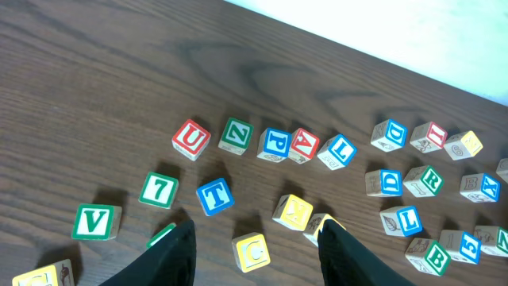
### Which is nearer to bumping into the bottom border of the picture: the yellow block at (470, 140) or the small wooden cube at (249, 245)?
The small wooden cube

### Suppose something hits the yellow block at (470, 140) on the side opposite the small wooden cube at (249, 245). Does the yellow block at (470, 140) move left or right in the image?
Left

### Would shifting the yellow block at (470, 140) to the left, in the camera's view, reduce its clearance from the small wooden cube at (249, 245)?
Yes

